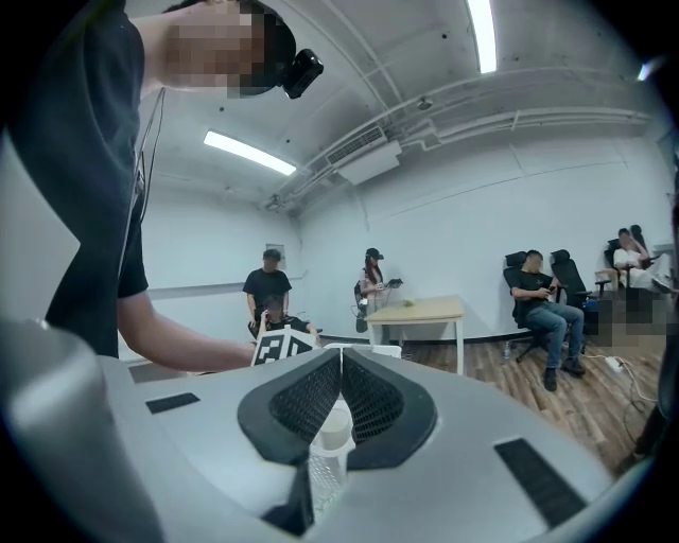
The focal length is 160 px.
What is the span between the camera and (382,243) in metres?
2.591

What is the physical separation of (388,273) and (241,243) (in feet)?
8.825

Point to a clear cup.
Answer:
(329, 447)

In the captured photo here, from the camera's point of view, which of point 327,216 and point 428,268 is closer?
point 428,268

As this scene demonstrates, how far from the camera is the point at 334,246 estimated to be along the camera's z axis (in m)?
3.170

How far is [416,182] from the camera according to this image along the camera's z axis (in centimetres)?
219.4

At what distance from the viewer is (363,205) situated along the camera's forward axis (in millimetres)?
2767

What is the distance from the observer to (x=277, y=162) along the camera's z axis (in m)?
1.782

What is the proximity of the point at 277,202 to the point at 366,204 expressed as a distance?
168.8 centimetres

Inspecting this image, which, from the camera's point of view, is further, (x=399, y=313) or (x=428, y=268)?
(x=428, y=268)

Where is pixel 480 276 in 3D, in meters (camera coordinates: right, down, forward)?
(1.859, 0.072, 1.755)

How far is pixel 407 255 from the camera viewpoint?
92.77 inches

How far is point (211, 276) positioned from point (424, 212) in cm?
349.2

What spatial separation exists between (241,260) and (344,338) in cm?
250.0

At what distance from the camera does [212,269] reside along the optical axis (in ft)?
7.360

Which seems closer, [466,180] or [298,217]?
[466,180]

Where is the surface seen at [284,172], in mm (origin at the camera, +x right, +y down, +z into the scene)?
(-785, -1390, 1997)

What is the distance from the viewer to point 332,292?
10.647 feet
